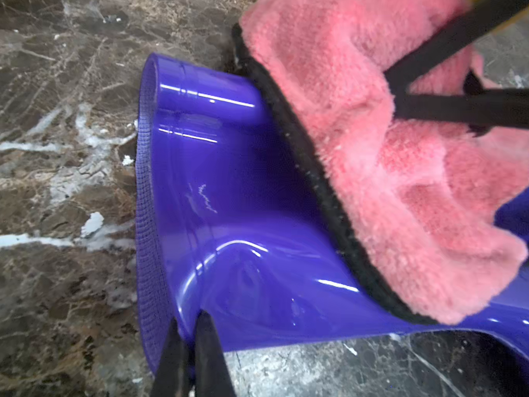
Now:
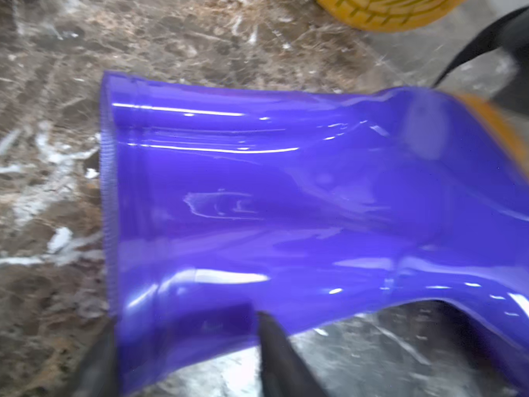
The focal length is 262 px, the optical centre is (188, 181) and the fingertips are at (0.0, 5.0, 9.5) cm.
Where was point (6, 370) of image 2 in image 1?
[31, 352]
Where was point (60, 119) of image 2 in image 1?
[99, 102]
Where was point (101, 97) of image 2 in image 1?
[143, 81]
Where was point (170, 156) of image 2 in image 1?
[203, 147]
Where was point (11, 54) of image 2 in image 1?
[55, 33]
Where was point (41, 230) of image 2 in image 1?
[75, 213]
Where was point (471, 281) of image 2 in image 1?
[526, 319]
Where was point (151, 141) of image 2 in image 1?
[187, 130]
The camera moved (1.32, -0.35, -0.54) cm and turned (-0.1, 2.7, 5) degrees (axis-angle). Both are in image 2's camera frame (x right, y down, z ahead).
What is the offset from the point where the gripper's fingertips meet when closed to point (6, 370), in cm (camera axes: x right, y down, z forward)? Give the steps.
Match in image 1: (31, 352)
Lens distortion: small
With the camera's turn undone = (31, 352) rotated by (0.1, -2.7, -5) degrees = (30, 370)
Parallax in x = 30 - 6 = 24 px
Pixels from centre = 30 - 188 = -158 px
Depth = (focal length * move right - pixels from centre * move ahead) / parallax = (262 * 1.32 - (-158) * (-0.54)) / 24 = (345.84 - 85.32) / 24 = 260.52 / 24 = 10.9 cm
Right of the camera ≈ -7.6 cm
Down from the camera ≈ 7.4 cm
Offset = (right, down, depth) - fingertips = (-7.6, 7.4, 10.9) - (0.0, 5.0, 9.5) = (-7.6, 2.4, 1.4) cm
If I closed now, would that point be between the fingertips? no
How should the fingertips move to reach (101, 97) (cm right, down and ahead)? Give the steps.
Match in image 1: (143, 81)
Lens distortion: small
With the camera's turn undone = (143, 81) rotated by (0.1, -2.7, -5) degrees = (121, 84)
Parallax in x = 121 - 101 = 20 px
Pixels from centre = 121 - 188 = -67 px
Depth = (focal length * move right - pixels from centre * move ahead) / parallax = (262 * 1.32 - (-67) * (-0.54)) / 20 = (345.84 - 36.18) / 20 = 309.66 / 20 = 15.5 cm
Right of the camera ≈ -5.2 cm
Down from the camera ≈ -4.7 cm
Offset = (right, down, depth) - fingertips = (-5.2, -4.7, 15.5) - (0.0, 5.0, 9.5) = (-5.2, -9.7, 6.0) cm
If I closed now, would that point be between the fingertips? no
